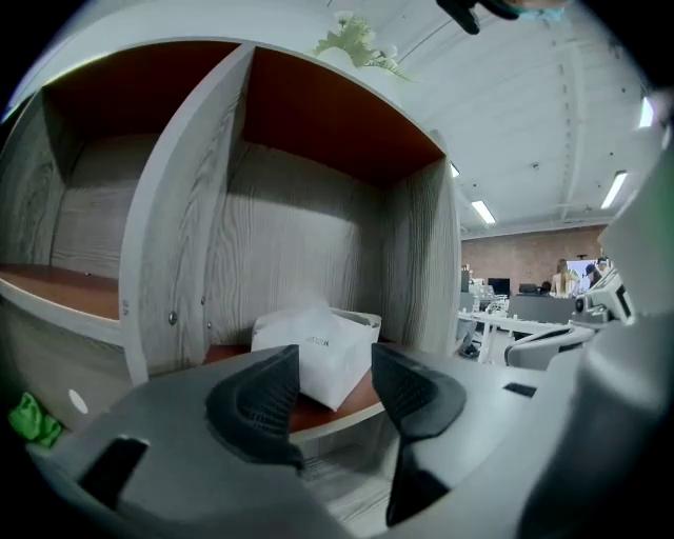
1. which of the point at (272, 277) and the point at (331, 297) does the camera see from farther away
The point at (331, 297).
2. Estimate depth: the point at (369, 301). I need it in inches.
9.9 inches.
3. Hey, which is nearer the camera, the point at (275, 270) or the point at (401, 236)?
The point at (275, 270).
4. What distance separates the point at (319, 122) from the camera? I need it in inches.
5.5 inches.
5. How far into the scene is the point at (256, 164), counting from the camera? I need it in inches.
6.6 inches.
